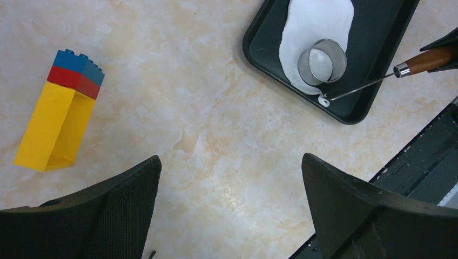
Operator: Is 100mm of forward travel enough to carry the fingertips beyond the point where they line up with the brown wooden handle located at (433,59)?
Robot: no
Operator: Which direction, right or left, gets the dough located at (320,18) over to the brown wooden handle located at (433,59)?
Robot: right
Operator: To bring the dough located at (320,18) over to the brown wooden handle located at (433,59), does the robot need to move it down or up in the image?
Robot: down
